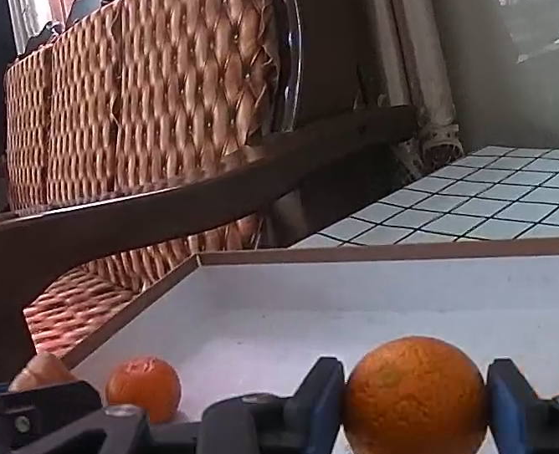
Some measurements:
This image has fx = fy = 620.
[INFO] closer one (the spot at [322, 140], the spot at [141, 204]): the spot at [141, 204]
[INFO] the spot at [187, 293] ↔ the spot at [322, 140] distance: 264mm
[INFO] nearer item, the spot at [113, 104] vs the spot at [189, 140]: the spot at [189, 140]
